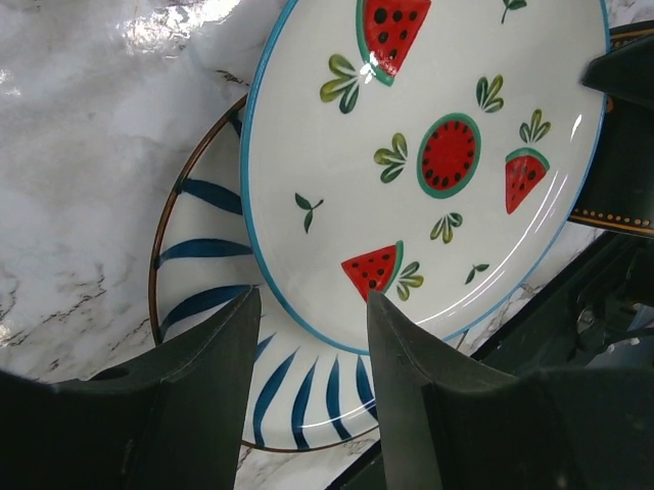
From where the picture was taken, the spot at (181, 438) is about 69 millimeters away.
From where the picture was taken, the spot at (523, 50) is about 188 millimeters away.
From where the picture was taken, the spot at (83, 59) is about 134 millimeters away.
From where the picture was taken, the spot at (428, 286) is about 222 millimeters away.
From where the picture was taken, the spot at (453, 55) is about 175 millimeters away.
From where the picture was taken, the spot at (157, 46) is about 144 millimeters away.
